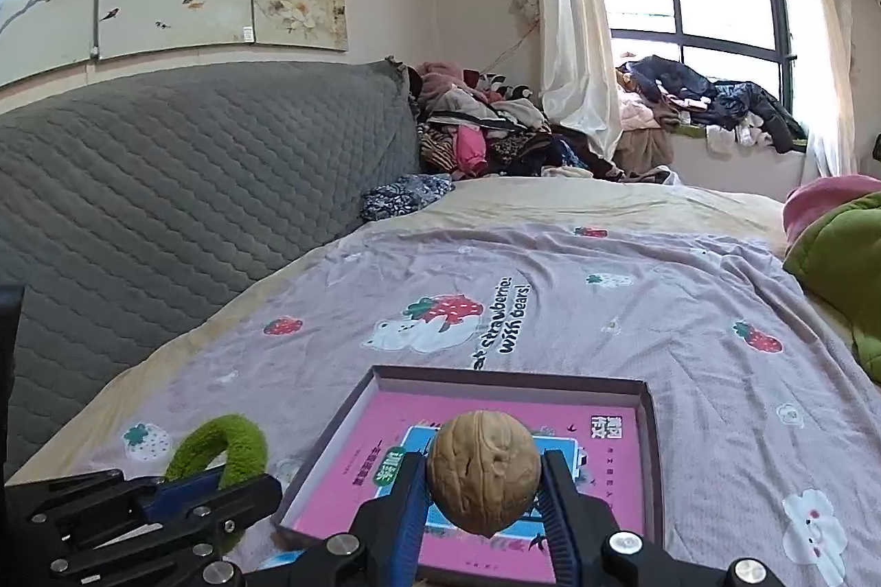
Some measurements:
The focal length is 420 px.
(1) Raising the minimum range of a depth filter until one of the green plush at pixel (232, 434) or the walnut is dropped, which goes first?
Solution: the walnut
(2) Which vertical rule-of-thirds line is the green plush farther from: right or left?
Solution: right
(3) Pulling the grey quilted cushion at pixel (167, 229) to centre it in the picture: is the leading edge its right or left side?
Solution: right
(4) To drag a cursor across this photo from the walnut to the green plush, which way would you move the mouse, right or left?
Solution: left
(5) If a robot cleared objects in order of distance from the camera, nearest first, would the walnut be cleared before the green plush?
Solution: yes
